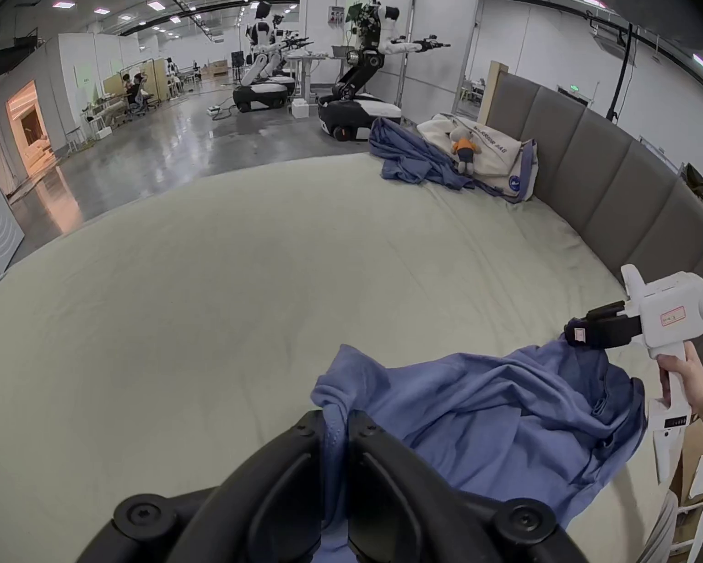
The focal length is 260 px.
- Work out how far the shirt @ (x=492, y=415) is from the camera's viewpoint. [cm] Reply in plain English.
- In this image, the depth of the shirt @ (x=492, y=415) is roughly 22.2 centimeters.
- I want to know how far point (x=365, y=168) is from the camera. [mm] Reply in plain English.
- In this image, the depth of point (x=365, y=168) is roughly 631 millimeters.
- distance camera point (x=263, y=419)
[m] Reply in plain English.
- Point (x=263, y=419) sits 0.224 meters from the camera.
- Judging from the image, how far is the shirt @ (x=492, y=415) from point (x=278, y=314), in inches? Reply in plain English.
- The Euclidean distance from the shirt @ (x=492, y=415) to point (x=278, y=314) measures 10.8 inches.
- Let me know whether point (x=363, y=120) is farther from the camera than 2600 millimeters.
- Nope
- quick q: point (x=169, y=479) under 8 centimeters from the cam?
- Nope
